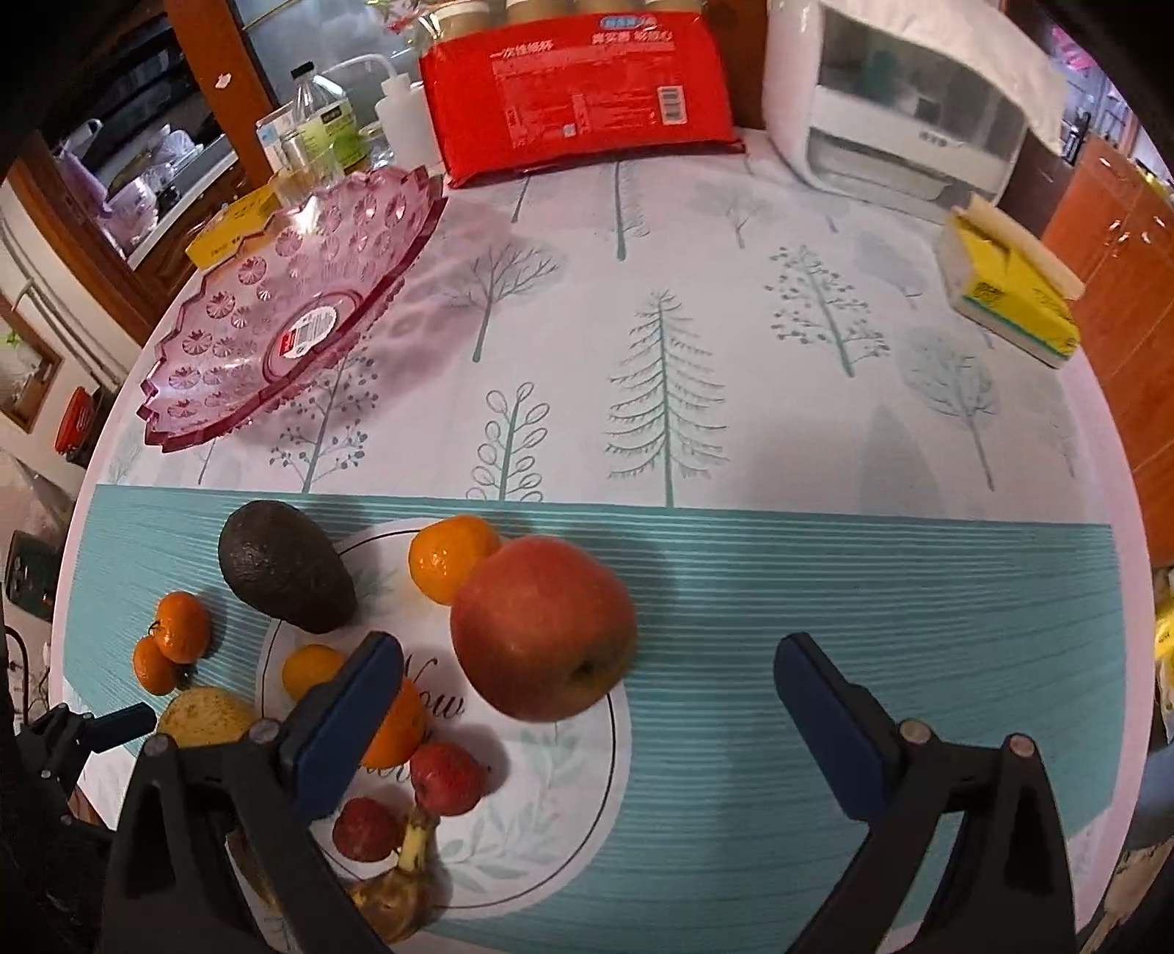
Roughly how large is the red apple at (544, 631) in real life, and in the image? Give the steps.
Real size ≈ 6.4 cm
Endpoints: (485, 559), (600, 698)
Size in pixels = sqrt((600 - 485)^2 + (698 - 559)^2) = 180 px
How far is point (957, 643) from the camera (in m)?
0.163
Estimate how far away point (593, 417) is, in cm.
22.9
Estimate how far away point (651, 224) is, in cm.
29.2
